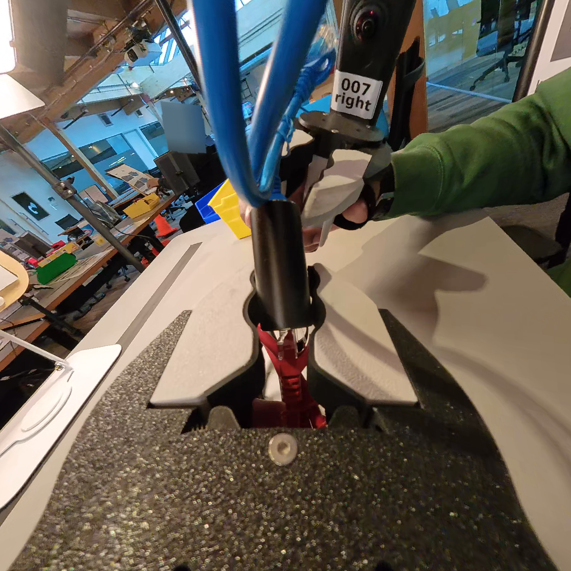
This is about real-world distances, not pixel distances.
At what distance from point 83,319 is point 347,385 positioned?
3832 mm

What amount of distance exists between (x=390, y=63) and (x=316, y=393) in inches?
9.01

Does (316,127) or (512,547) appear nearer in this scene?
(512,547)

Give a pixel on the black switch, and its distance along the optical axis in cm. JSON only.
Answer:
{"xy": [279, 262], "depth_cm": 9.2}

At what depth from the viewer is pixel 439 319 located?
0.745 ft

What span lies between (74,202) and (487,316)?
859mm

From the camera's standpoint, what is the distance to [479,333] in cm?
20.4

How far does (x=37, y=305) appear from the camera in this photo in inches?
49.92

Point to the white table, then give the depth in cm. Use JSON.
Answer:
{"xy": [464, 324], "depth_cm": 21.4}

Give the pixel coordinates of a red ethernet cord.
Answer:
(290, 371)

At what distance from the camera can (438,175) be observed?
0.28 meters

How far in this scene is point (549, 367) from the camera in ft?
0.55

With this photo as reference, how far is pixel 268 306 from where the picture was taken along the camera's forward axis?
0.09 metres

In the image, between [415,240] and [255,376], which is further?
[415,240]

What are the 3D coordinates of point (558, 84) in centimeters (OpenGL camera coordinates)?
(27.3, 20.1, -24.1)

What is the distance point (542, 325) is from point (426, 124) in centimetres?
168.5

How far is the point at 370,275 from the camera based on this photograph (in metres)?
0.31

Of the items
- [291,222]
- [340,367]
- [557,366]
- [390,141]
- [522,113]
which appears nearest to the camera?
[340,367]

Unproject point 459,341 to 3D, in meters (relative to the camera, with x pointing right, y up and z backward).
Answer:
(0.149, -0.048, -0.206)

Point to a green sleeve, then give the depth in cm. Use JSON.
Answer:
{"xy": [482, 160], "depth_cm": 26.2}

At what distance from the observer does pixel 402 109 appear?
1029mm
